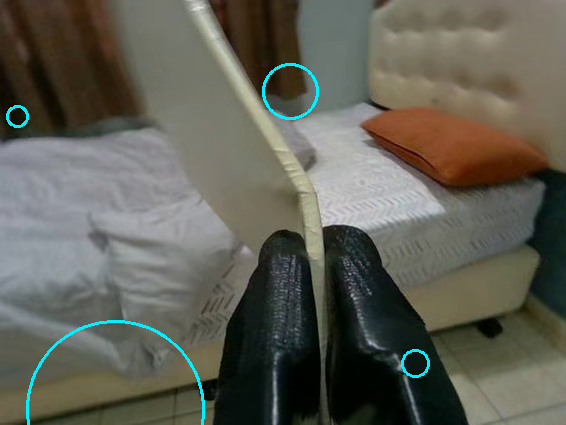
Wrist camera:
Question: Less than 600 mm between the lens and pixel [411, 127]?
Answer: no

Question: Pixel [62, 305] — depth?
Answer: 678 mm

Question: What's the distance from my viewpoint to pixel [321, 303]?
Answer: 77 mm

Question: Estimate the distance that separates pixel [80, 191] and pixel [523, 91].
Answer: 1163 mm

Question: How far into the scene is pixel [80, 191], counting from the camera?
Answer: 1006 mm

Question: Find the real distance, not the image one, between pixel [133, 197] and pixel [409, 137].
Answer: 731 mm

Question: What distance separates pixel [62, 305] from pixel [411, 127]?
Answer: 890 mm

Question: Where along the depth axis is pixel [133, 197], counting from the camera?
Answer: 946 mm

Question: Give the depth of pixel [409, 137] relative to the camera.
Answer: 917 mm

